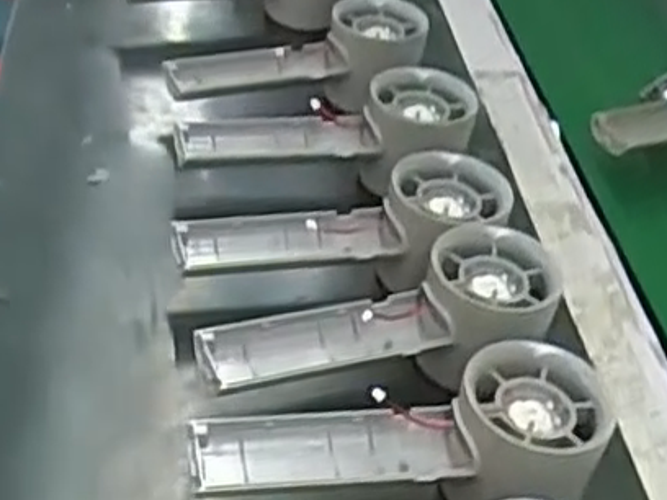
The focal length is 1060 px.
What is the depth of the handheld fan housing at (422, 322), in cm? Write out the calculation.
Edge pixels: (216, 390), (550, 259)
True size: about 15.6 cm
Size in the image = sqrt((550 - 216)^2 + (390 - 259)^2) = 359 px
Depth = focal length * true size / size in the image = 1060 * 15.6 / 359 = 46.1 cm
